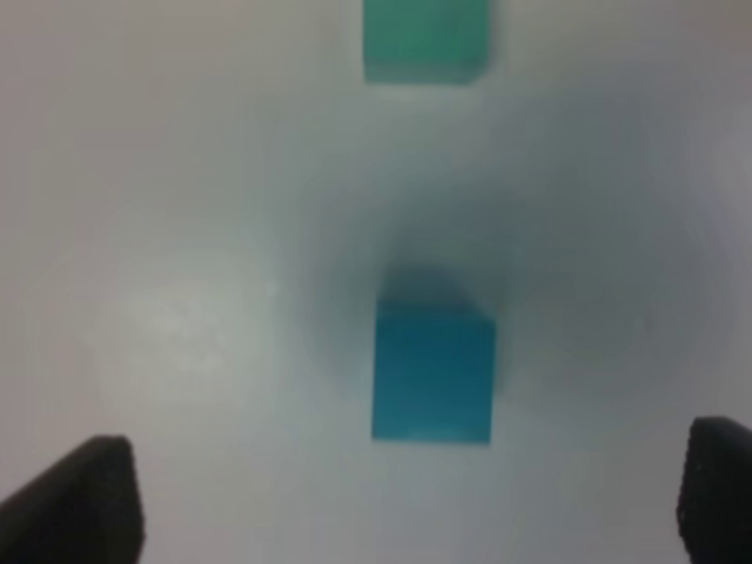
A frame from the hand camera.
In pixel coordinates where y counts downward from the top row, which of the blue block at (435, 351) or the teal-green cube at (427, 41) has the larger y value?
the blue block
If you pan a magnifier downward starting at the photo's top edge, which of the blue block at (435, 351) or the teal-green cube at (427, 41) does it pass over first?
the teal-green cube
